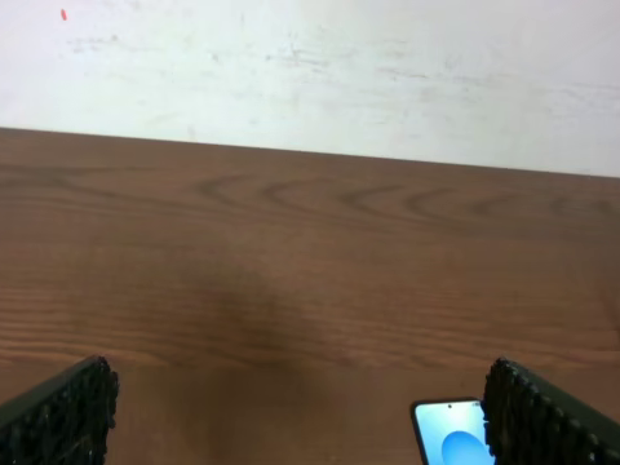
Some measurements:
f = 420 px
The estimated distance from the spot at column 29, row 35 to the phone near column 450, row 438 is 642 mm.
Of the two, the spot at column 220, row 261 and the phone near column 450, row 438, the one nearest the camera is the phone near column 450, row 438.
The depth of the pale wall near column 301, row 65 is 551 mm.
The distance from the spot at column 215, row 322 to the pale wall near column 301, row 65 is 346 mm.
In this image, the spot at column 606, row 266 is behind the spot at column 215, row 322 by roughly 150 mm.
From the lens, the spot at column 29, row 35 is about 498 mm away.
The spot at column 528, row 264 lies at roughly 559 mm from the camera.
